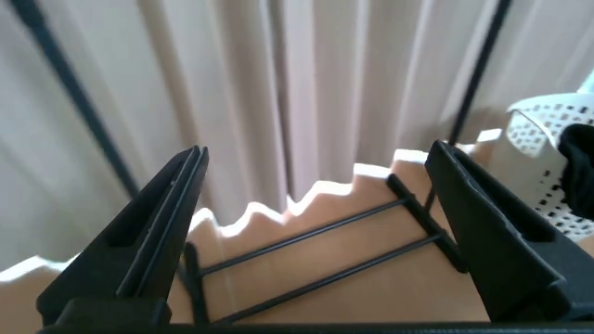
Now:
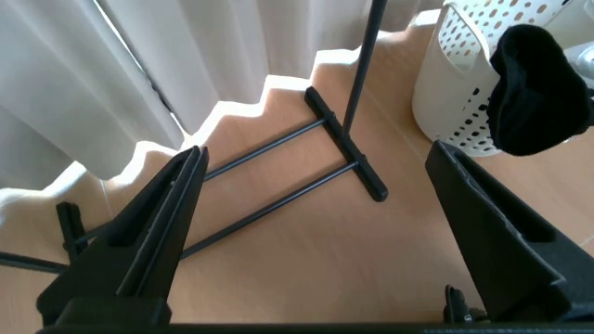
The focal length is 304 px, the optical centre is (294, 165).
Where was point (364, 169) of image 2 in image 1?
[446, 242]
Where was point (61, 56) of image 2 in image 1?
[236, 128]
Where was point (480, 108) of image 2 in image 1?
[553, 188]
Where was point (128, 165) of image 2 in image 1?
[239, 219]
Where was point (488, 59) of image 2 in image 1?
[555, 147]
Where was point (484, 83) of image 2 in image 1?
[552, 166]
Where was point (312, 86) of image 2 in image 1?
[393, 173]
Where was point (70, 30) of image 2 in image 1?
[252, 112]
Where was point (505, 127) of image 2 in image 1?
[581, 199]
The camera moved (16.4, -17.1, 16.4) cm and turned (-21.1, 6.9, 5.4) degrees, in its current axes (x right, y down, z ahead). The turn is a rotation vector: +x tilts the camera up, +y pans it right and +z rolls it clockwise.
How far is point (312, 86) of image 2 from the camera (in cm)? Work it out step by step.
Match in image 1: (393, 173)
Lens distortion: small
Corrected for the turn = (393, 173) rotated by (21.1, -6.9, -5.4) degrees = (353, 50)
Parallax in x = 353 − 312 = 41 px
Pixels from centre = 353 − 294 = 59 px
Depth = (focal length × move right − pixels from centre × move ahead) / parallax = (304 × 16.4 − 59 × 16.4) / 41 = (4985.6 − 967.6) / 41 = 4018 / 41 = 98.0 cm
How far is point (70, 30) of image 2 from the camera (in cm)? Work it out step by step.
Match in image 1: (252, 112)
Lens distortion: small
Corrected for the turn = (252, 112) rotated by (21.1, -6.9, -5.4) degrees = (193, -14)
Parallax in x = 193 − 70 = 123 px
Pixels from centre = 193 − 294 = -101 px
Depth = (focal length × move right − pixels from centre × move ahead) / parallax = (304 × 16.4 − (-101) × 16.4) / 123 = (4985.6 − (-1656.4)) / 123 = 6642 / 123 = 54.0 cm
